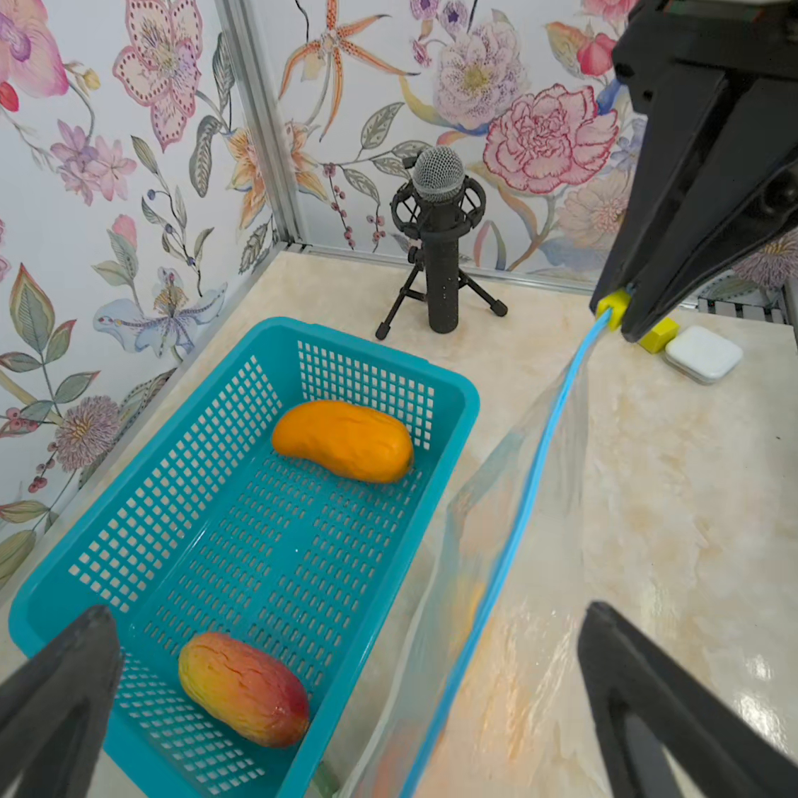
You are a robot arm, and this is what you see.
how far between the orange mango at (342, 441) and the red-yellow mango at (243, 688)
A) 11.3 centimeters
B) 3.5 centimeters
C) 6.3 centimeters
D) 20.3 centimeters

D)

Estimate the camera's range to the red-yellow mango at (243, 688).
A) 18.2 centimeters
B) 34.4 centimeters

B)

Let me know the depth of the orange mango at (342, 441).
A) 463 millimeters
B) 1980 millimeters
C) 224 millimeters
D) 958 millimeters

A)

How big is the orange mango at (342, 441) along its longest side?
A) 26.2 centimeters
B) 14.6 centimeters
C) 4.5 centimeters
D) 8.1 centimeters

B)

